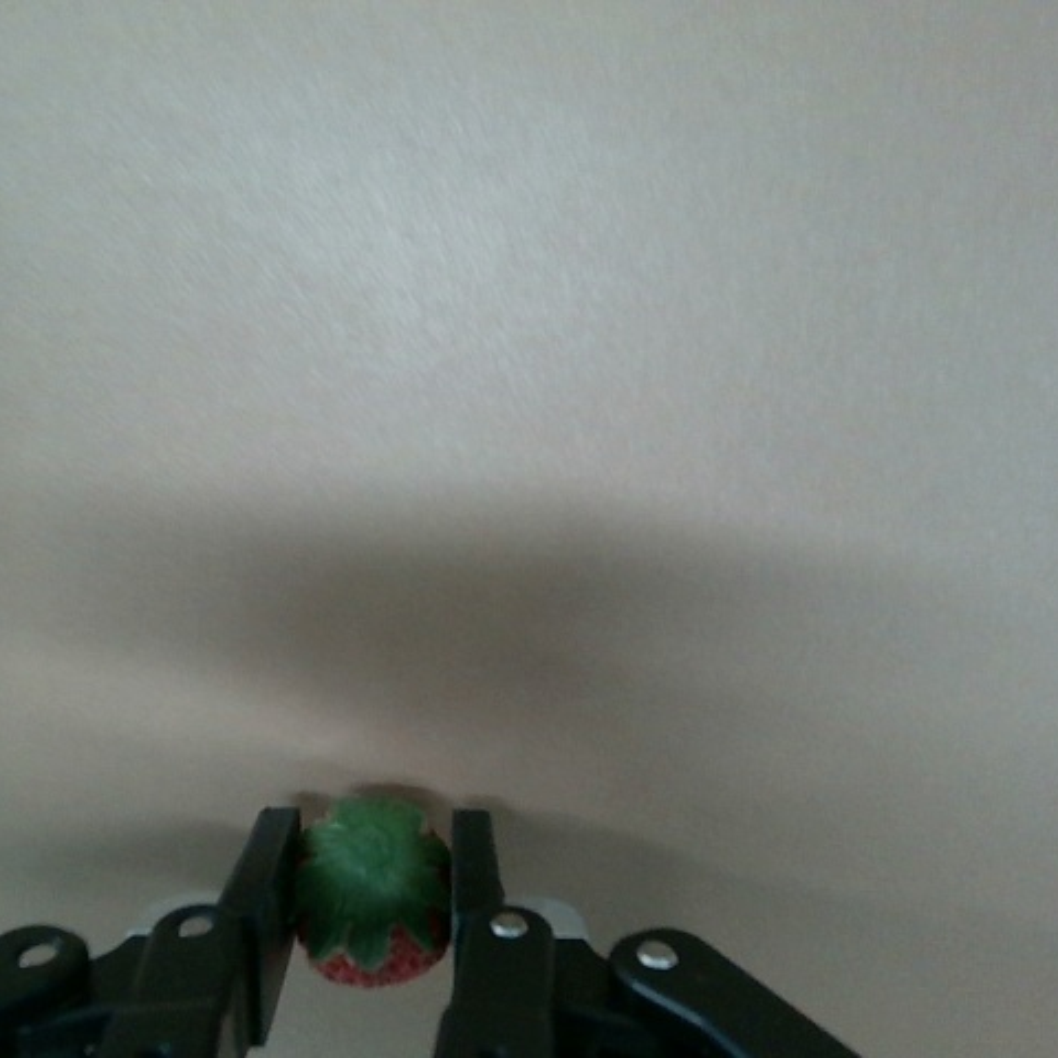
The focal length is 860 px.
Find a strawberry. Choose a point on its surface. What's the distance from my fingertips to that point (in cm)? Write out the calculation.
Where the fingertips would meet: pixel (372, 861), depth ≈ 16.4 cm
Strawberry: pixel (371, 871), depth ≈ 14.3 cm
Ahead = object depth − fingertip depth = 14.3 − 16.4 = -2.1 cm
Right of the fingertips ≈ 0.1 cm
Down from the fingertips ≈ -0.6 cm
Total distance = √(ahead² + right² + down²) = √((-2.1)² + 0.1² + (-0.6)²) = 2.2 cm
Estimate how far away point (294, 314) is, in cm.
15.4
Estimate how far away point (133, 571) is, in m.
0.162
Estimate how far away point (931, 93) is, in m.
0.144
